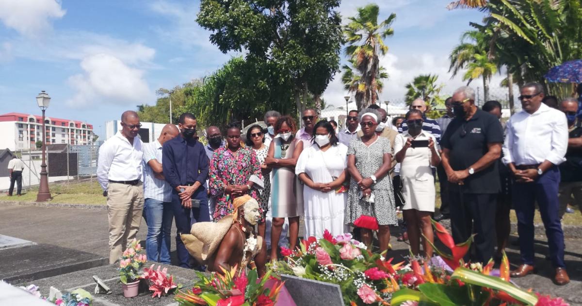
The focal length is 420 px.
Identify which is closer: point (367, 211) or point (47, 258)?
point (47, 258)

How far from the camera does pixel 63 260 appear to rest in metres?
3.50

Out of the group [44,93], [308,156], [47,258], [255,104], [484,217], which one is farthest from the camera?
[255,104]

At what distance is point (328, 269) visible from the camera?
75.3 inches

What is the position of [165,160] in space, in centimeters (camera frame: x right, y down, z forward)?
(-152, 9, 509)

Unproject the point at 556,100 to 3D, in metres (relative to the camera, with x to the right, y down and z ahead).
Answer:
(3.60, -0.71, 5.71)

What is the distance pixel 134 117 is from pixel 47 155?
56.4ft

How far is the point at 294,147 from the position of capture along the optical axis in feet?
17.6

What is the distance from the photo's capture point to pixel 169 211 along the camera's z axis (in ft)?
17.9

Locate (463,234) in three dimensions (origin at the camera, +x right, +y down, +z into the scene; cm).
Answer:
(189, 89, 460)

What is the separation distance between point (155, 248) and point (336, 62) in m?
16.3

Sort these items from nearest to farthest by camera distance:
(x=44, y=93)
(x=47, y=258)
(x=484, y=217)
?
(x=47, y=258) < (x=484, y=217) < (x=44, y=93)

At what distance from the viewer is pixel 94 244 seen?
7645 mm

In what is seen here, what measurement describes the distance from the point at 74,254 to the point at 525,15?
17662 millimetres

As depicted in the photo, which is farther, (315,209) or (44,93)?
(44,93)

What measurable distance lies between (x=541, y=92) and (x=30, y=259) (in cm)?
504

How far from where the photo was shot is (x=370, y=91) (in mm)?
24672

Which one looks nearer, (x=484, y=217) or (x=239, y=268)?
(x=239, y=268)

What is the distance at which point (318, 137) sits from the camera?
5.09 meters

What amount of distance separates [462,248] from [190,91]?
48.5 meters

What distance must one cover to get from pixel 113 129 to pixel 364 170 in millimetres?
18445

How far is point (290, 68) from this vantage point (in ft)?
64.4

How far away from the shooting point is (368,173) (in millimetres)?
4801
